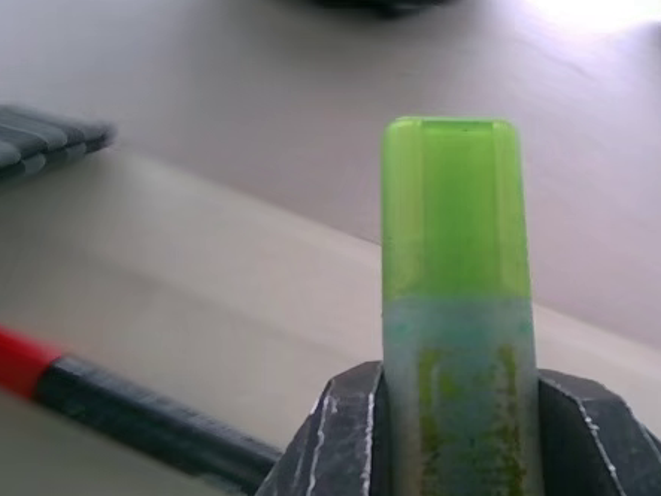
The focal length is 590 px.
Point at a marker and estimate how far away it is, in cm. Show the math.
Location: (142, 420)
Edges: (100, 432), (123, 380)
Size in the image = √((123 − 100)² + (432 − 380)²) = 57 px
True size ≈ 1.6 cm
Depth = focal length × true size ÷ size in the image = 590 × 1.6 ÷ 57 = 16.6 cm
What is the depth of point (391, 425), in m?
0.09
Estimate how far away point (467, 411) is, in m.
0.08
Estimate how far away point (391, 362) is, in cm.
9.0
